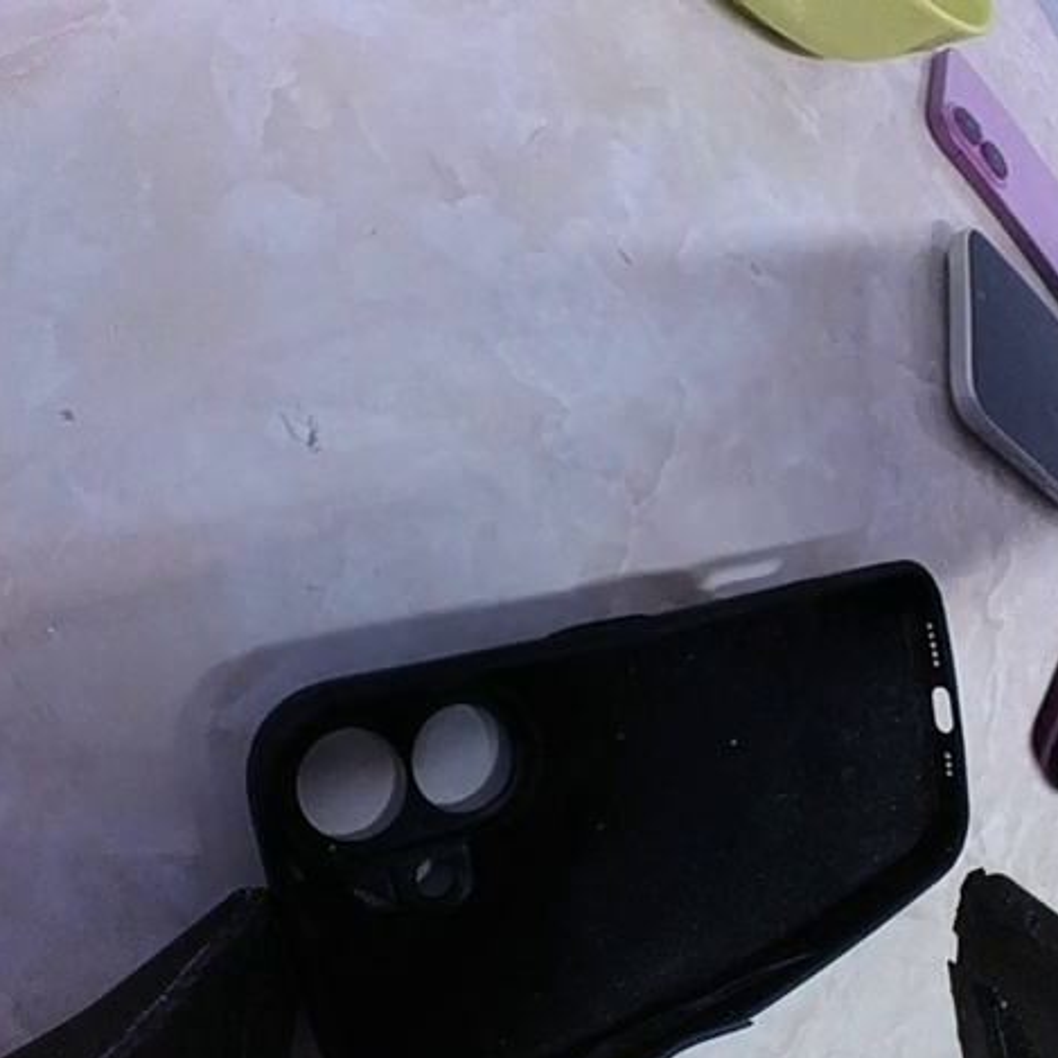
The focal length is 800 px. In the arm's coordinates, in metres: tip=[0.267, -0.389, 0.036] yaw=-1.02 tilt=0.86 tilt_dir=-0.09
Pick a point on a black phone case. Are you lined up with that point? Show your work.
Black phone case: pixel (734, 790)
Where the gripper would land if lowered straight down: (520, 896)
Gap right in the image ≈ 0.045 m
Gap up in the image ≈ 0.014 m
Image right, in the arm's axes = (cos(yaw), sin(yaw)) = (cos(-1.02), sin(-1.02)) = (0.523, -0.852)
Image up, in the arm's axes = (-sin(yaw), cos(yaw)) = (0.852, 0.523)
Move = gap right * image right + gap up * image up = 0.045 * (0.523, -0.852) + 0.014 * (0.852, 0.523) = (0.035, -0.031) m
Target = tip + move = (0.267, -0.389) + (0.035, -0.031) = (0.302, -0.420) m
Distance to move = sqrt(0.035^2 + (-0.031)^2) = 0.047 m
Lined up (within 0.02 m)? 0.047 >= 0.02, so no
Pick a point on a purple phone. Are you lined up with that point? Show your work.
Purple phone: pixel (971, 122)
Where the gripper would land if lowered straight down: (520, 896)
Gap right in the image ≈ 0.176 m
Gap up in the image ≈ 0.231 m
Image right, in the arm's axes = (cos(yaw), sin(yaw)) = (cos(-1.02), sin(-1.02)) = (0.523, -0.852)
Image up, in the arm's axes = (-sin(yaw), cos(yaw)) = (0.852, 0.523)
Move = gap right * image right + gap up * image up = 0.176 * (0.523, -0.852) + 0.231 * (0.852, 0.523) = (0.289, -0.029) m
Target = tip + move = (0.267, -0.389) + (0.289, -0.029) = (0.556, -0.418) m
Distance to move = sqrt(0.289^2 + (-0.029)^2) = 0.290 m
Lined up (within 0.02 m)? 0.290 >= 0.02, so no
